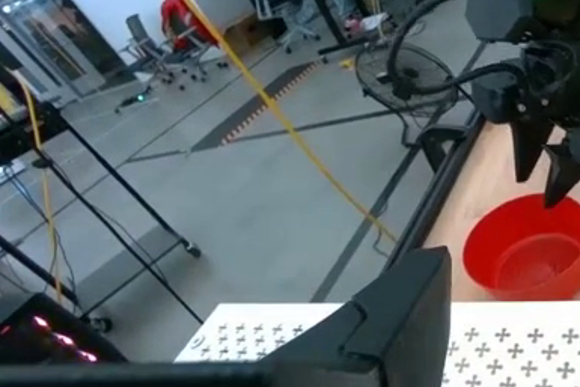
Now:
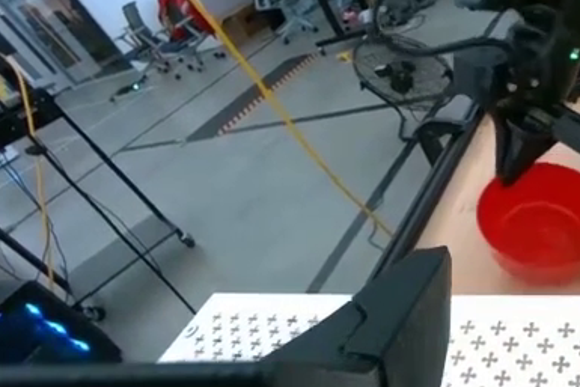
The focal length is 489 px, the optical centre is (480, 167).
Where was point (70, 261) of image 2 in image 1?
[77, 273]
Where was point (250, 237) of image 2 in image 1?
[255, 245]
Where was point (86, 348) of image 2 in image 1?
[94, 359]
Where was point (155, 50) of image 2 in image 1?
[160, 61]
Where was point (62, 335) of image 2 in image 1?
[70, 346]
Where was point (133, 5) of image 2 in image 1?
[136, 17]
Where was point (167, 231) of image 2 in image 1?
[173, 241]
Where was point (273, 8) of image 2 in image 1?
[275, 17]
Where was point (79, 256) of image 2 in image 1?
[86, 268]
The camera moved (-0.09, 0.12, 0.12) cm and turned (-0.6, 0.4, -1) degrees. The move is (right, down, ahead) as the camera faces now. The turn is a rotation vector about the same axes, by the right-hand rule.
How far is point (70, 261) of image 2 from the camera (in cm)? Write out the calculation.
Match in image 1: (77, 273)
Lens distortion: too large to triangulate
Depth by eye ≈ 271.0 cm
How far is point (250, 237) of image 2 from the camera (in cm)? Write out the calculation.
Match in image 1: (255, 245)
Lens distortion: small
With the camera's turn undone = (255, 245) rotated by (0.6, -0.4, 1) degrees = (250, 236)
Disparity in y = 236 - 237 = -1 px, too small to triangulate
Depth by eye ≈ 242.8 cm
